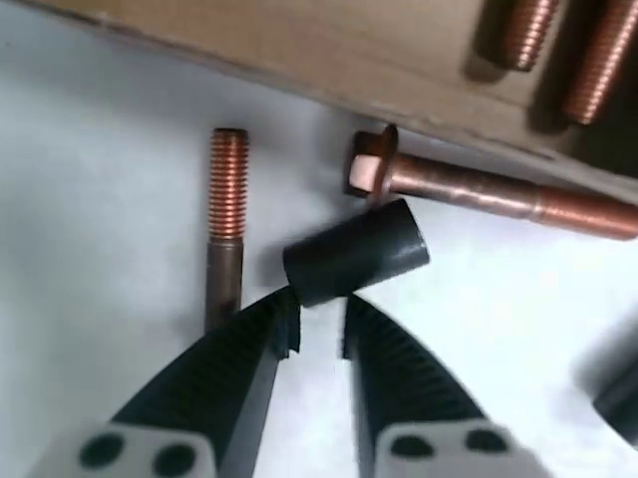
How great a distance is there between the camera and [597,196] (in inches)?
4.32

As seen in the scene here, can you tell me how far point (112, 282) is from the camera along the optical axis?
0.13m

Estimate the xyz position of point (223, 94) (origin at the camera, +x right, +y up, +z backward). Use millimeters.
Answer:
(-27, 39, -119)

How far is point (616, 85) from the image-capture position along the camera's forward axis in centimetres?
10.7

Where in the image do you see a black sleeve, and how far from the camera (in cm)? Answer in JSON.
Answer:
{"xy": [357, 251], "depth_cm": 11.6}

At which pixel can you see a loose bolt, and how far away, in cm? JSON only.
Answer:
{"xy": [226, 214], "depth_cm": 11.6}

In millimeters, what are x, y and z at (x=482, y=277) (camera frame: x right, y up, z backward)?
(44, -11, -127)

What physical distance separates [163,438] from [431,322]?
80 millimetres

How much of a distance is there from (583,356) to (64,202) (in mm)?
156

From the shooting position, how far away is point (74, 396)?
0.14 metres

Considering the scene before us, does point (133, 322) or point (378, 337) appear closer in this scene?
point (378, 337)

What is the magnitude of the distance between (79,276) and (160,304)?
25 millimetres

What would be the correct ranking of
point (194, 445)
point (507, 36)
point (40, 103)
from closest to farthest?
point (194, 445) → point (507, 36) → point (40, 103)

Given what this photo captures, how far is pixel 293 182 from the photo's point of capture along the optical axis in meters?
0.12

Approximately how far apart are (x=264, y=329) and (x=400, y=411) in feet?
0.14

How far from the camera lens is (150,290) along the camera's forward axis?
0.440 feet

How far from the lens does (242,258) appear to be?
0.13 m

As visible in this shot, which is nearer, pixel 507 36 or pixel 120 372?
pixel 507 36

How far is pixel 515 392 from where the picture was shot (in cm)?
13.6
